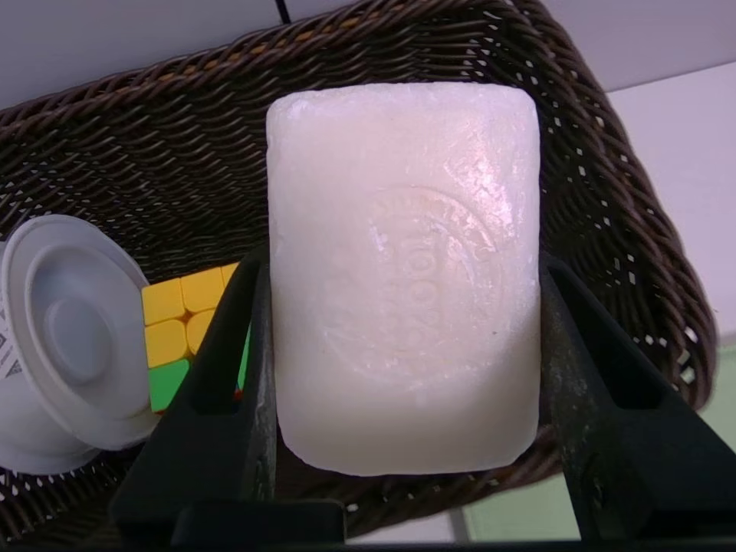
Question: Of the soap block located at <405, 283> and the dark basket located at <612, 191>, which one is farther from the camera?
Answer: dark basket

Question: How far is the surface at <484, 301> from where the picture was taken? (Unit: mm) No need to be exact. Number only.
Answer: 110

Question: Depth estimate for the surface at <503, 519>, please. (Unit: mm) No need to be exact. Number only.
Answer: 235

